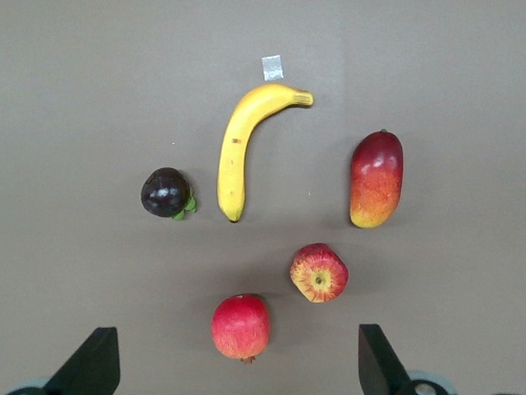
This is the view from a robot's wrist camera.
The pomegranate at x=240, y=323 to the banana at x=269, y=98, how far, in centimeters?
27.7cm

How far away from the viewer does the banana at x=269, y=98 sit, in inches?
19.4in

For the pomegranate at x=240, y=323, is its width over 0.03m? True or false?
true

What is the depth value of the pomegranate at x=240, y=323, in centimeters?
49.9cm

